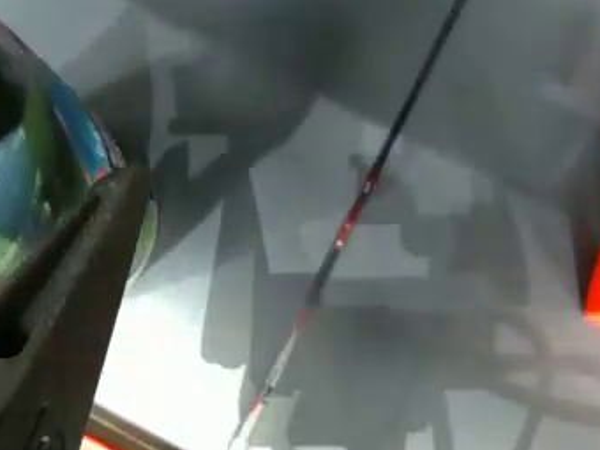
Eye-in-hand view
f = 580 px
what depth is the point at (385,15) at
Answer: approximately 213 mm
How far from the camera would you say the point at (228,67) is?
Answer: approximately 212 mm
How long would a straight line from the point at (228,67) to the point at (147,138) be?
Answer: approximately 39 mm
